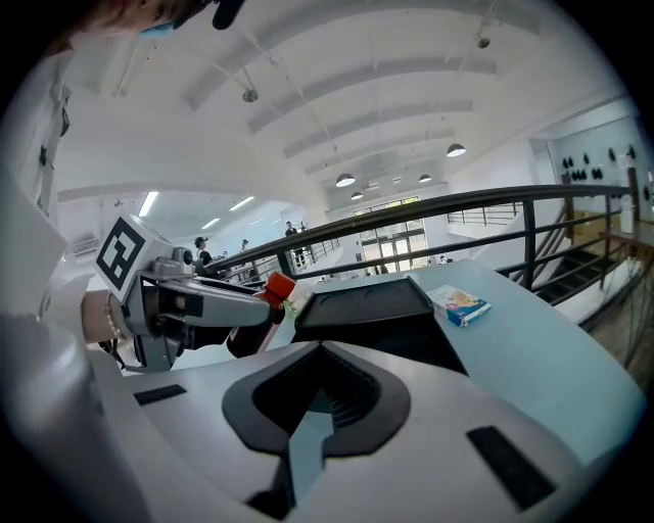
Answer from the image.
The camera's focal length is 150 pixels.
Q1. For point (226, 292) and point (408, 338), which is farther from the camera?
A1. point (408, 338)

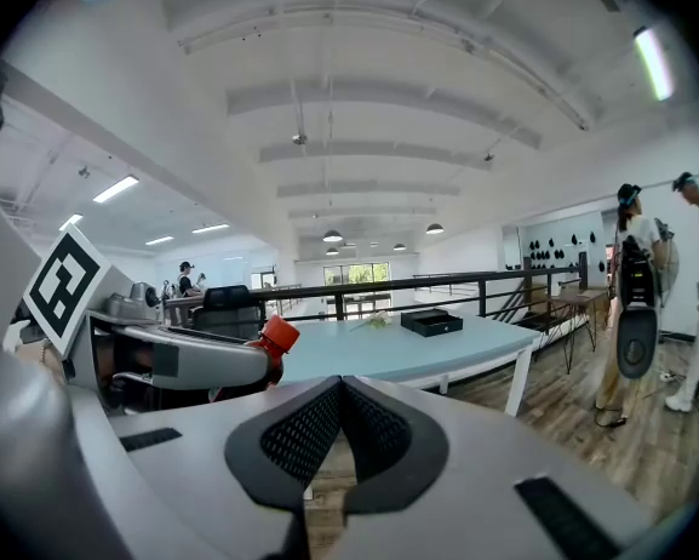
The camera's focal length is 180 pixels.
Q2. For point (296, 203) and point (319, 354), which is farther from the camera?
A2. point (296, 203)

